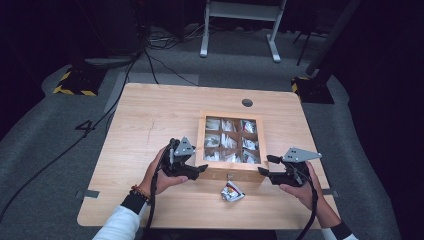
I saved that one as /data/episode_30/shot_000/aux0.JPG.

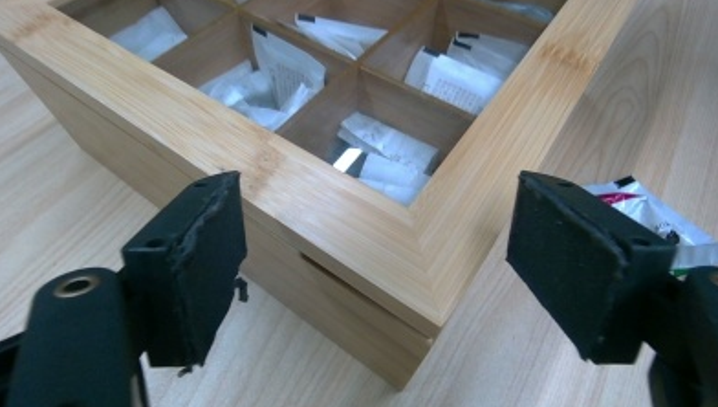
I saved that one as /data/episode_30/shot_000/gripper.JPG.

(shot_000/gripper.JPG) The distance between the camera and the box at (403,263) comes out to 10cm.
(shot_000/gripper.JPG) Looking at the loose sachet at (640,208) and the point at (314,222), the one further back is the loose sachet at (640,208).
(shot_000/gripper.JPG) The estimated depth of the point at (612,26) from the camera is 16cm.
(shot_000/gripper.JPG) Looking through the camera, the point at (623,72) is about 28cm away.
